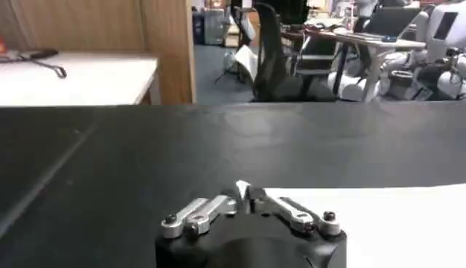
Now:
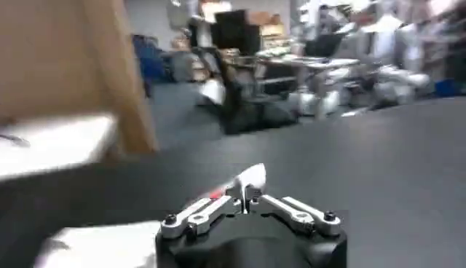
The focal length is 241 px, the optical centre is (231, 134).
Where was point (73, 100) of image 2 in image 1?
[114, 38]
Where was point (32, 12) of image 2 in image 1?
out of view
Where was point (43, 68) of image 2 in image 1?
out of view
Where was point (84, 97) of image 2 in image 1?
[124, 36]
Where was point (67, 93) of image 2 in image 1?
[108, 29]
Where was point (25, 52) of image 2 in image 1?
out of view
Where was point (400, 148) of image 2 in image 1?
out of view
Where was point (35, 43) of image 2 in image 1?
out of view
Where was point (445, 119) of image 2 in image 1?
out of view
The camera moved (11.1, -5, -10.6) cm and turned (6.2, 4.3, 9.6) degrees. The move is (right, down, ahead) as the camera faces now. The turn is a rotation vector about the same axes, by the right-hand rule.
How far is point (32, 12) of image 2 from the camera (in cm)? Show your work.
In image 1: out of view, so can't triangulate
Depth ≈ 103.5 cm
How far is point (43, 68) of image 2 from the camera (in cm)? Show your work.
In image 1: out of view, so can't triangulate
Depth ≈ 111.6 cm
